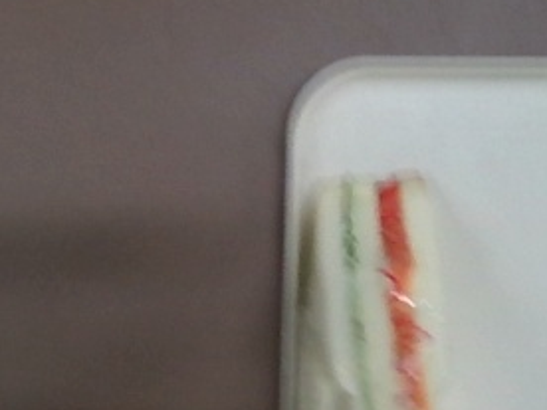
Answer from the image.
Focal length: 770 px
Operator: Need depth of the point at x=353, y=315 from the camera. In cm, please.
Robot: about 32.0 cm
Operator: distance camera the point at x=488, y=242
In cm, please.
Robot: about 37.4 cm
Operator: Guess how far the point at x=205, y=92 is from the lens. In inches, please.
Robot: about 14.4 in
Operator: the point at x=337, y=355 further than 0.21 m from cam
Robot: yes
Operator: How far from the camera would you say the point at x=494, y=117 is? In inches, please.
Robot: about 14.5 in
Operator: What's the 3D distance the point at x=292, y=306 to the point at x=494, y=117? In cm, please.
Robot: about 12.7 cm
